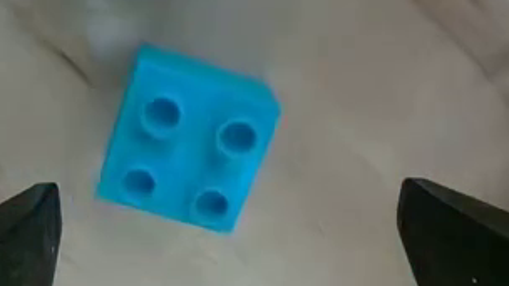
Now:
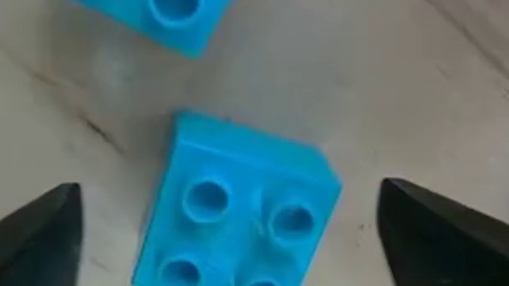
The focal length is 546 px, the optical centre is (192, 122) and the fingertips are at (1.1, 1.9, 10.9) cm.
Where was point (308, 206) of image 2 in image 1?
[252, 123]
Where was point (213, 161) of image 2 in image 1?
[169, 82]
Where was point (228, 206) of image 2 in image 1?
[180, 121]
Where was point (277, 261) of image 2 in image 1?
[224, 172]
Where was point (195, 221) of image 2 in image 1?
[151, 134]
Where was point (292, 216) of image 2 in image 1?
[237, 131]
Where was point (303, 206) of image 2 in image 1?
[248, 123]
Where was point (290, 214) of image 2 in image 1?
[236, 130]
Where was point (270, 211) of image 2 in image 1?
[218, 126]
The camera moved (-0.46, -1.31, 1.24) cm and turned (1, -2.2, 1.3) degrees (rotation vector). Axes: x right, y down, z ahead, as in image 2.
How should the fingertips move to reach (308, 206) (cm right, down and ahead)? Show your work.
Match in image 1: (252, 123)
Lens distortion: small
With the camera's turn undone = (252, 123) rotated by (-1, 2.2, -1.3) degrees = (273, 131)
Disparity in y = 131 − 206 = -75 px
Pixels from centre = 131 − 122 = 9 px
Depth = (focal length × move down − pixels from centre × move ahead) / disparity = (546 × (-1.31) − 9 × 1.24) / (-75) = (-715.26 − 11.16) / (-75) = -726.42 / (-75) = 9.7 cm
Right of the camera = (x − centre x) × depth / focal length = (308 − 192) × 9.7 / 546 = 2.1 cm
Down from the camera = (y − centre y) × depth / focal length = (206 − 122) × 9.7 / 546 = 1.5 cm
From the fingertips = (right, down, depth) − fingertips = (2.1, 1.5, 9.7) − (1.1, 1.9, 10.9) = (1.0, -0.4, -1.2) cm
Between the fingers? yes
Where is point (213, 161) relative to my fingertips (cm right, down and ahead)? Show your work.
Match in image 1: (169, 82)
Lens distortion: small
With the camera's turn undone = (169, 82) rotated by (-1, 2.2, -1.3) degrees = (189, 92)
Disparity in y = 92 − 161 = -69 px
Pixels from centre = 92 − 122 = -30 px
Depth = (focal length × move down − pixels from centre × move ahead) / disparity = (546 × (-1.31) − (-30) × 1.24) / (-69) = (-715.26 − (-37.2)) / (-69) = -678.06 / (-69) = 9.8 cm
Right of the camera = (x − centre x) × depth / focal length = (213 − 192) × 9.8 / 546 = 0.4 cm
Down from the camera = (y − centre y) × depth / focal length = (161 − 122) × 9.8 / 546 = 0.7 cm
From the fingertips = (right, down, depth) − fingertips = (0.4, 0.7, 9.8) − (1.1, 1.9, 10.9) = (-0.7, -1.2, -1.1) cm
Between the fingers? maybe
